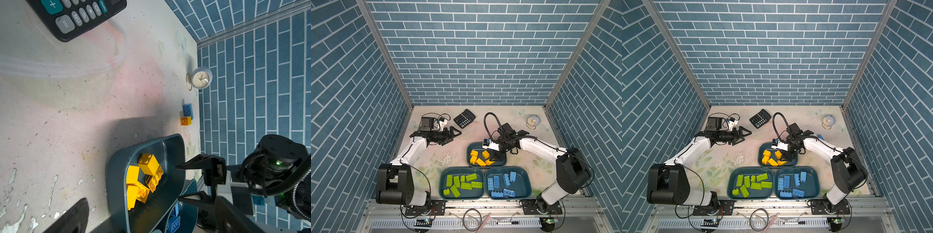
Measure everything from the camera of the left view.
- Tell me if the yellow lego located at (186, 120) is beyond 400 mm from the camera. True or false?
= True.
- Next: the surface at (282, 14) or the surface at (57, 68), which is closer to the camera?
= surface at (57, 68)
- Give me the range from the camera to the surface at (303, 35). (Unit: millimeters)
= 596
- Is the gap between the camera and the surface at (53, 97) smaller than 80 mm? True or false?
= False.
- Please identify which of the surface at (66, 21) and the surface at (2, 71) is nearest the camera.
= surface at (2, 71)
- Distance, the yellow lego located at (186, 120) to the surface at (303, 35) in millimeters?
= 604
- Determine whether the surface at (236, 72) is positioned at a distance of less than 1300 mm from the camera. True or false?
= True.
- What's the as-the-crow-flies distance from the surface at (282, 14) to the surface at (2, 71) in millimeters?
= 943
